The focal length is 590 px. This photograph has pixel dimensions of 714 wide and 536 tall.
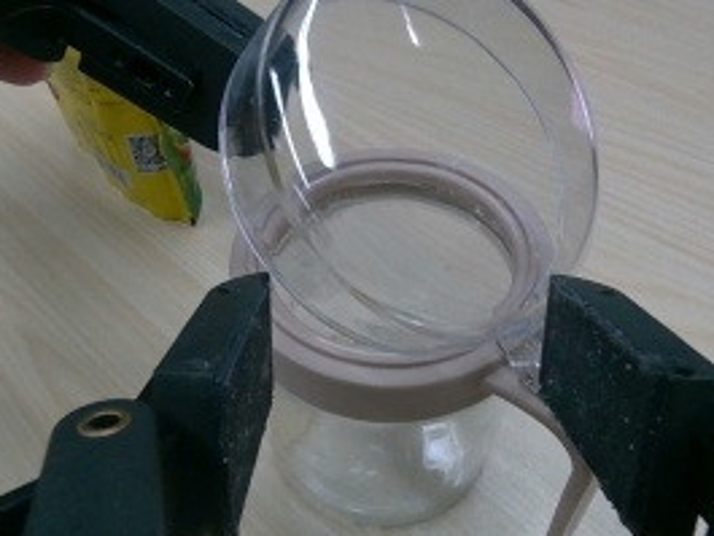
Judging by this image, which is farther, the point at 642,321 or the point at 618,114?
the point at 618,114

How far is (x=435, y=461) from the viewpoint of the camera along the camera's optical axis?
19.9 centimetres

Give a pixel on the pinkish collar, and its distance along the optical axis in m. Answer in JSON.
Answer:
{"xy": [400, 394], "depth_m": 0.129}

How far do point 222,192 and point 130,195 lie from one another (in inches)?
1.73

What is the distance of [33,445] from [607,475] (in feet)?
0.675

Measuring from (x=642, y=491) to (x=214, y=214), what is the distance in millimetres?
248

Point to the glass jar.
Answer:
(381, 464)

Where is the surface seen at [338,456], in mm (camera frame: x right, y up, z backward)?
(-7, -66, -204)

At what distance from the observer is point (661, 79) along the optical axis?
1.208ft

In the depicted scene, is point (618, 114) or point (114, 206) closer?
point (114, 206)

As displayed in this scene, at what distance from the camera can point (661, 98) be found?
0.355 m

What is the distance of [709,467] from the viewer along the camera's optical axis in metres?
0.068

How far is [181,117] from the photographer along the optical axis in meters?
0.121

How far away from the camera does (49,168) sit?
31.6cm

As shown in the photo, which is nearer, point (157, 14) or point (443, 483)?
point (157, 14)

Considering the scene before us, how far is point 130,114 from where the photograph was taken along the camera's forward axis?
24.5 centimetres

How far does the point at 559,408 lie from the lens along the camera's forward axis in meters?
0.091

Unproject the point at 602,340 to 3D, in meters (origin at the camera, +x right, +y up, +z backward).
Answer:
(0.033, -0.010, -0.078)

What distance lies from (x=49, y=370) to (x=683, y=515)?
0.230m
